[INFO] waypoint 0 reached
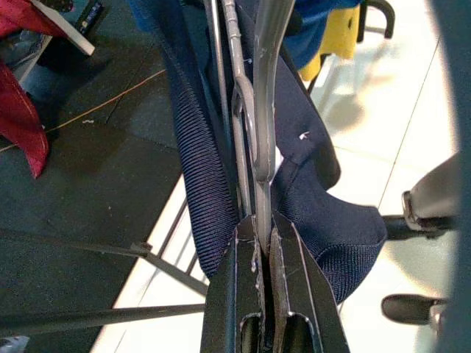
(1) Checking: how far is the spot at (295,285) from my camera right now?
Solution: 7.0 centimeters
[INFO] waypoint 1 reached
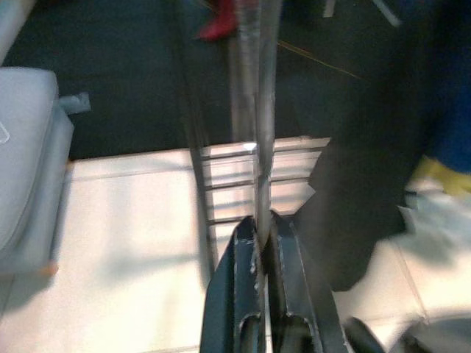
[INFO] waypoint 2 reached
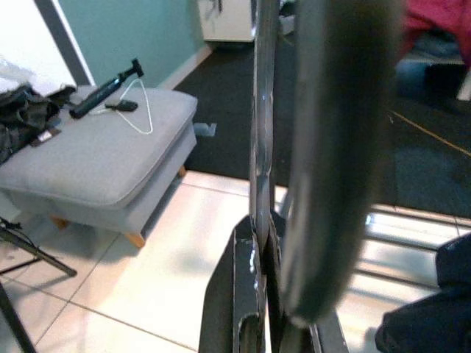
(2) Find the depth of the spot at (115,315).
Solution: 79.9 centimeters
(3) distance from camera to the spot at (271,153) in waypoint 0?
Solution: 8.5 centimeters
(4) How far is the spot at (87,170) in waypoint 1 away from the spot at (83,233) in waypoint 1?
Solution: 21.9 centimeters
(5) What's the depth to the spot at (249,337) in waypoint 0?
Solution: 6.3 centimeters
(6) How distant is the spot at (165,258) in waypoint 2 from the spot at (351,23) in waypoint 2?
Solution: 92.7 centimeters
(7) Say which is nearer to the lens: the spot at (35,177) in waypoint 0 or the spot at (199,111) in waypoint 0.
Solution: the spot at (199,111) in waypoint 0
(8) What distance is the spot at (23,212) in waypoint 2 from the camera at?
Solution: 93.2 centimeters
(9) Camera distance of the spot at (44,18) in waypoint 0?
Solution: 96.6 centimeters
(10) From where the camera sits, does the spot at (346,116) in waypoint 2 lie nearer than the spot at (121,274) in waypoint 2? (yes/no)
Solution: yes
